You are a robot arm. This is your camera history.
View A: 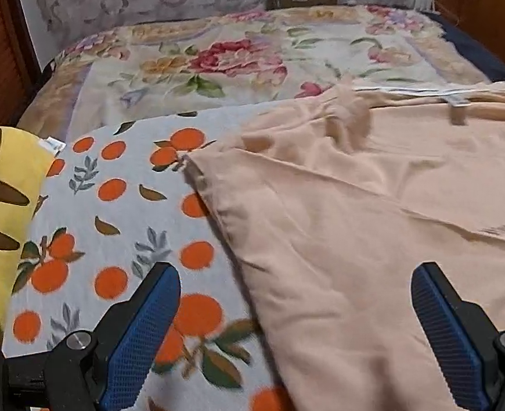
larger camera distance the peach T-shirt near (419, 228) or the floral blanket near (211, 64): The floral blanket
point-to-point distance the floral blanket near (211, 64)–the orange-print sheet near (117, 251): 81 centimetres
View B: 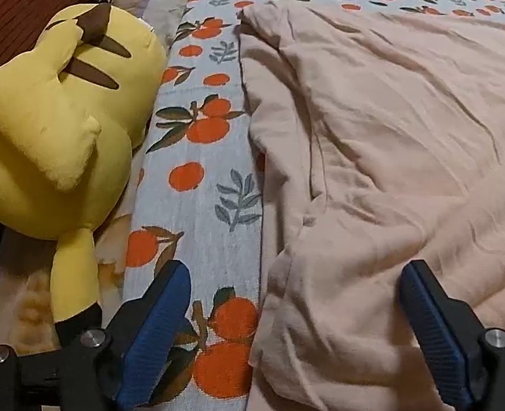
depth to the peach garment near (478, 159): 16 centimetres
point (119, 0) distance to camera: 100 centimetres
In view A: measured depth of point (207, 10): 171 centimetres
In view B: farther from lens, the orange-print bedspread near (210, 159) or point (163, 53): Point (163, 53)
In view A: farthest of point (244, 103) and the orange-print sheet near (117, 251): Point (244, 103)
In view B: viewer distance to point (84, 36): 41 centimetres
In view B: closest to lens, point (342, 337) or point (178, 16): Point (342, 337)
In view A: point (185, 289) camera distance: 18 centimetres
